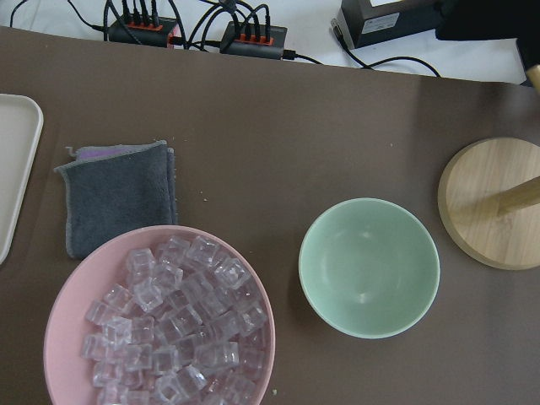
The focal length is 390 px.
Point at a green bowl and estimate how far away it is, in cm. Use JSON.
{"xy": [368, 263], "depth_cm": 41.9}
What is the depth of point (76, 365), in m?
0.359
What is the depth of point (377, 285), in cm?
41.3
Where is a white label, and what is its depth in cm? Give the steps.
Location: (386, 21)
Edges: (364, 27), (398, 19)
Span in the image = √((398 - 364)² + (27 - 19)²) = 35 px
Real span ≈ 4.9 cm
Distance from the camera = focal length · real span / span in the image = 390 · 4.9 / 35 = 54.6 cm
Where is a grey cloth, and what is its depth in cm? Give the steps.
Location: (121, 185)
Edges: (67, 205), (173, 189)
Span in the image = √((173 - 67)² + (205 - 189)²) = 107 px
Real span ≈ 12.5 cm
Distance from the camera = focal length · real span / span in the image = 390 · 12.5 / 107 = 45.6 cm
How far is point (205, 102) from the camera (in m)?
0.481
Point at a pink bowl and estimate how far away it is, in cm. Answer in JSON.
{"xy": [68, 371], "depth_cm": 34.8}
